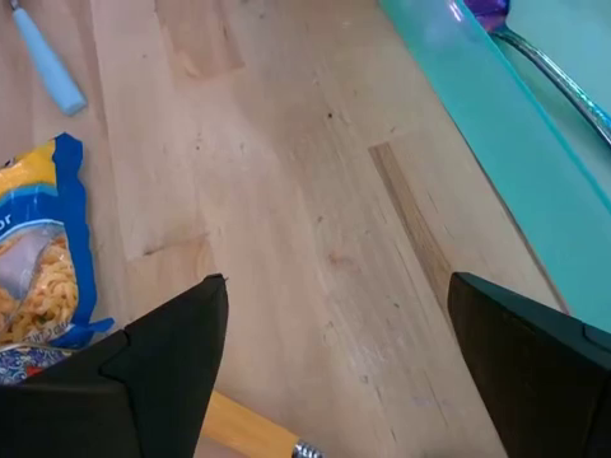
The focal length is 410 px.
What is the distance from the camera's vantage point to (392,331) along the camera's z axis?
171mm

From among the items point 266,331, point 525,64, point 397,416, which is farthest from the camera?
point 525,64

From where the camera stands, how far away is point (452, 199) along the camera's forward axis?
187 millimetres

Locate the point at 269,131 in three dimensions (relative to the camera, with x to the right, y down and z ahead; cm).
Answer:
(-1.9, -5.1, 21.8)

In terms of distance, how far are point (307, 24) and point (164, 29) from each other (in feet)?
0.302

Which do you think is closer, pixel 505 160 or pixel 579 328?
pixel 579 328

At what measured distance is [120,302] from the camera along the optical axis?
197 mm

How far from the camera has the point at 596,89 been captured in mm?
194

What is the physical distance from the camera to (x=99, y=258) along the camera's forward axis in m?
0.208

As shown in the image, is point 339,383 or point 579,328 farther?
point 339,383

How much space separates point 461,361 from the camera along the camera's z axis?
163 millimetres

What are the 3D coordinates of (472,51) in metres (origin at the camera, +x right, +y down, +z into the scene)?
(0.087, -0.092, 0.213)

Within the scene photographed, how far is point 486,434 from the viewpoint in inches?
5.99

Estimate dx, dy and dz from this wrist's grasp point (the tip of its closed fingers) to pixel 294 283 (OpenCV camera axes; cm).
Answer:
(-1.6, 0.6, 7.7)

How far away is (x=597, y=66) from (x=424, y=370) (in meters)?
0.168

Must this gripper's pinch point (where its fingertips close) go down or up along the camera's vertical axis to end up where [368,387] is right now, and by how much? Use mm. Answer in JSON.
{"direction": "down", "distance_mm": 45}

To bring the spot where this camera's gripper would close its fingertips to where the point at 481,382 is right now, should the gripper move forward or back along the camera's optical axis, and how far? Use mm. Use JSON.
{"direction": "back", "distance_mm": 18}

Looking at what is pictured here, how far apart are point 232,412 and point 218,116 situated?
14.9 cm

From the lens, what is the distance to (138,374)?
6.0cm

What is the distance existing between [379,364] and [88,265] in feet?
0.465

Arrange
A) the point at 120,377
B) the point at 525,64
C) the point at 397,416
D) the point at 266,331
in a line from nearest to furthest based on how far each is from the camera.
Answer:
the point at 120,377 → the point at 397,416 → the point at 266,331 → the point at 525,64

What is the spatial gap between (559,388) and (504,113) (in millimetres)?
162

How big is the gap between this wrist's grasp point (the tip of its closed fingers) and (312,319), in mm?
73

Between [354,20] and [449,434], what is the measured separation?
0.213 meters

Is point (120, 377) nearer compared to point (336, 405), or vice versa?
point (120, 377)

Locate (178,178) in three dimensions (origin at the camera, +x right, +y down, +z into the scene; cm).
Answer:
(-6.6, -2.6, 21.7)

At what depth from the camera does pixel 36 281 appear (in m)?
0.176
